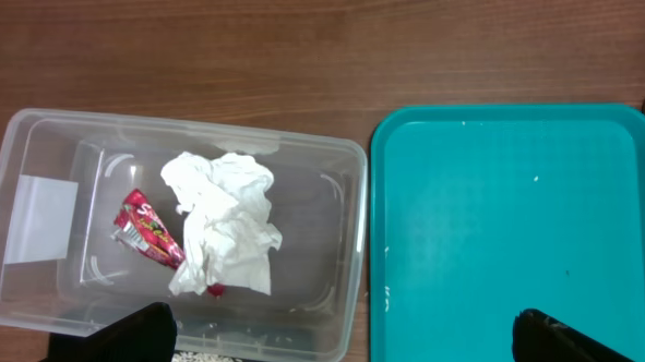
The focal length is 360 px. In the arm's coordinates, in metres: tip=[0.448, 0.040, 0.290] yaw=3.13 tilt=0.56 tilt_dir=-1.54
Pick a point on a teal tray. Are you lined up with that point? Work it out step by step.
Teal tray: at (517, 190)
Where the gripper would land: (351, 263)
Error right in the image ≈ 0.179 m
Error up in the image ≈ 0.073 m
Image right, in the arm's axes = (cos(yaw), sin(yaw)) = (cos(3.13), sin(3.13)) = (-1.000, 0.012)
Image up, in the arm's axes = (-sin(yaw), cos(yaw)) = (-0.012, -1.000)
Move = error right * image right + error up * image up = 0.179 * (-1.000, 0.012) + 0.073 * (-0.012, -1.000) = (-0.180, -0.071) m
New position = tip + move = (0.448, 0.040) + (-0.180, -0.071) = (0.268, -0.031) m
Length of the move = sqrt((-0.180)^2 + (-0.071)^2) = 0.193 m
Lined up (within 0.02 m)? 0.193 >= 0.02, so no
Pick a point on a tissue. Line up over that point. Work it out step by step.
Tissue: at (219, 185)
Where the gripper would land: (351, 263)
Error right in the image ≈ -0.132 m
Error up in the image ≈ 0.070 m
Image right, in the arm's axes = (cos(yaw), sin(yaw)) = (cos(3.13), sin(3.13)) = (-1.000, 0.012)
Image up, in the arm's axes = (-sin(yaw), cos(yaw)) = (-0.012, -1.000)
Move = error right * image right + error up * image up = -0.132 * (-1.000, 0.012) + 0.070 * (-0.012, -1.000) = (0.131, -0.072) m
New position = tip + move = (0.448, 0.040) + (0.131, -0.072) = (0.579, -0.032) m
Length of the move = sqrt(0.131^2 + (-0.072)^2) = 0.149 m
Lined up before the move (within 0.02 m)? 0.149 >= 0.02, so no
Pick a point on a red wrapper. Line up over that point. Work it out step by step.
Red wrapper: at (142, 233)
Where the gripper would land: (351, 263)
Error right in the image ≈ -0.210 m
Error up in the image ≈ 0.022 m
Image right, in the arm's axes = (cos(yaw), sin(yaw)) = (cos(3.13), sin(3.13)) = (-1.000, 0.012)
Image up, in the arm's axes = (-sin(yaw), cos(yaw)) = (-0.012, -1.000)
Move = error right * image right + error up * image up = -0.210 * (-1.000, 0.012) + 0.022 * (-0.012, -1.000) = (0.210, -0.025) m
New position = tip + move = (0.448, 0.040) + (0.210, -0.025) = (0.658, 0.015) m
Length of the move = sqrt(0.210^2 + (-0.025)^2) = 0.211 m
Lined up before the move (within 0.02 m)? 0.211 >= 0.02, so no
